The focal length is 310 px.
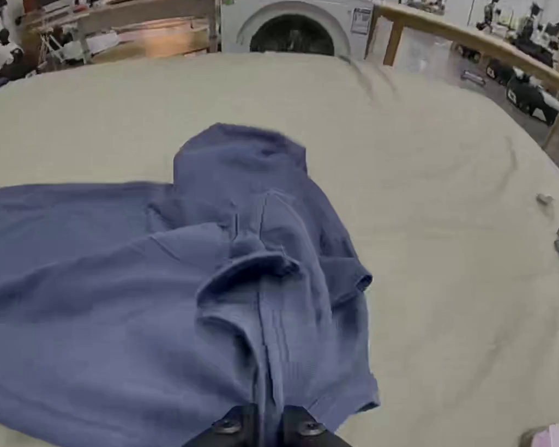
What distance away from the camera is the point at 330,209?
0.912ft

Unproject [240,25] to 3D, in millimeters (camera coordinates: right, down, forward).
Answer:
(-146, -819, 1116)

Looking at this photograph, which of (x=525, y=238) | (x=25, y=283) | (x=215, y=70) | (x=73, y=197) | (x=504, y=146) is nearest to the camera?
(x=25, y=283)

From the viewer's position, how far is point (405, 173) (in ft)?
1.283

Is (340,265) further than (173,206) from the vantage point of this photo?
No

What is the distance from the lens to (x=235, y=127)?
0.288 meters

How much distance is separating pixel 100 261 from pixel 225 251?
3.49 inches

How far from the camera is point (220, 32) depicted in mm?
1146

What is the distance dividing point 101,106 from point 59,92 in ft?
0.873

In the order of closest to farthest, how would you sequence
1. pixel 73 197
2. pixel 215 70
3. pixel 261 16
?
1. pixel 73 197
2. pixel 215 70
3. pixel 261 16

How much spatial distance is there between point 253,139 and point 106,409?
0.244 metres

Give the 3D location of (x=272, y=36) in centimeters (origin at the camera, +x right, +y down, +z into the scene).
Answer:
(-2.0, -78.3, 115.7)

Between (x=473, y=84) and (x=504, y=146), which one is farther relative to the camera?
(x=473, y=84)

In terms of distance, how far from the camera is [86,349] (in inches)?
6.70

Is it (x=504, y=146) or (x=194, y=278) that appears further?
(x=504, y=146)

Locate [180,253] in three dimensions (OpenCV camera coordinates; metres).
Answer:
(-0.065, 0.019, 0.196)

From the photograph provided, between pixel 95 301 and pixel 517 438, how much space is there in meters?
0.342

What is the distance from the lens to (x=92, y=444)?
0.396 ft

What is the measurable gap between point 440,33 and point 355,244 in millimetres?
1224

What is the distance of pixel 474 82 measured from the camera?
11.058 ft

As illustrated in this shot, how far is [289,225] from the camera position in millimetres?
192

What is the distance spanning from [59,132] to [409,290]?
57.8 cm

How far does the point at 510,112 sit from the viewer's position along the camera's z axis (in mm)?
2763
